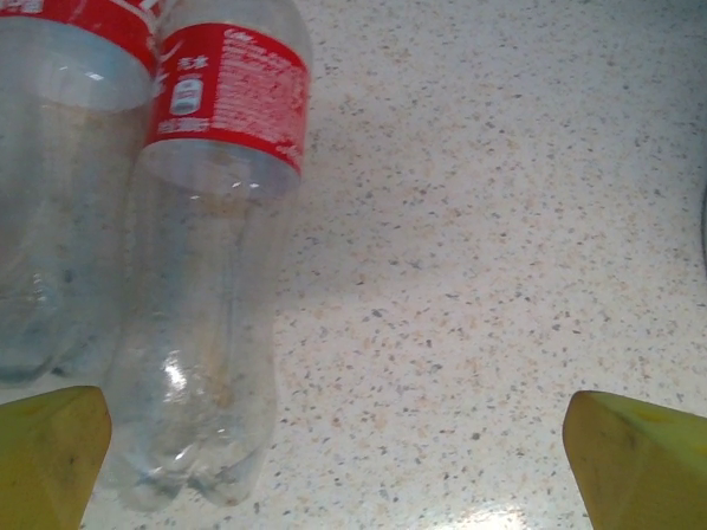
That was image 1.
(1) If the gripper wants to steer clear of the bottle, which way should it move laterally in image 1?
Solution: Right.
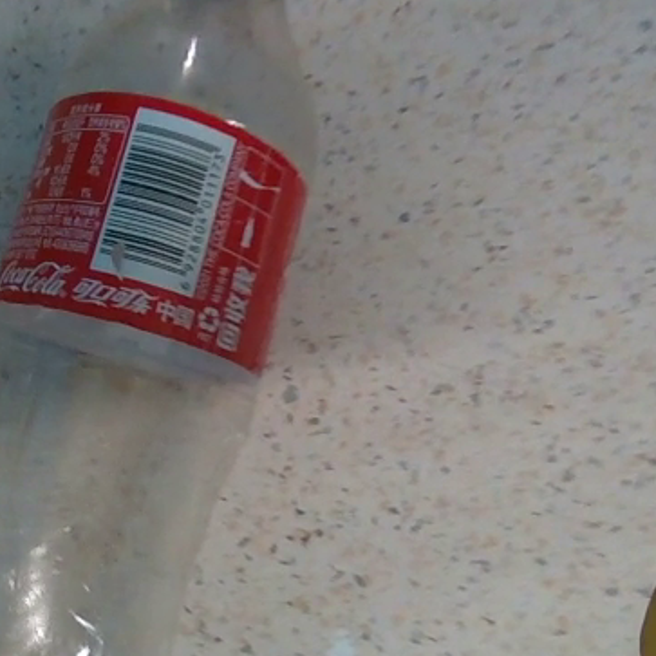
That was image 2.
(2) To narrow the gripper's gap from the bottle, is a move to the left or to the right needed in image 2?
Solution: Left.
